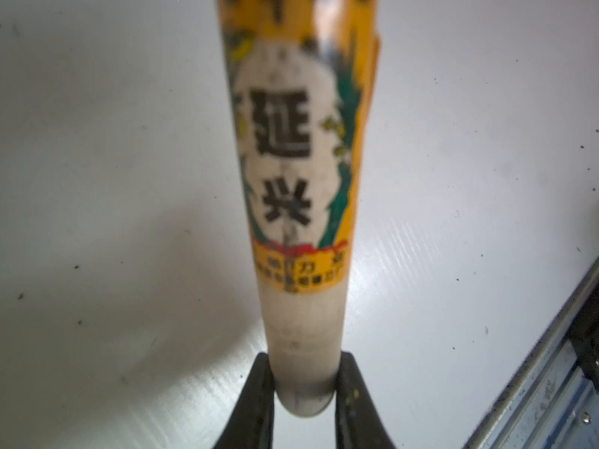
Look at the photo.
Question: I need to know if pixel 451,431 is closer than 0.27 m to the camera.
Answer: Yes

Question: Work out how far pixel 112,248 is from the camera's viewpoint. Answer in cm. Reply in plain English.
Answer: The camera is separated from pixel 112,248 by 10.9 cm.

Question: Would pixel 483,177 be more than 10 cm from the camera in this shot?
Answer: Yes

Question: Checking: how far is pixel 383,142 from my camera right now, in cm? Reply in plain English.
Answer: Relative to the camera, pixel 383,142 sits at a depth of 15.7 cm.

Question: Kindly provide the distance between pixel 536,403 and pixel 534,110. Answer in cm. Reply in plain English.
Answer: The distance separating pixel 536,403 and pixel 534,110 is roughly 23.3 cm.

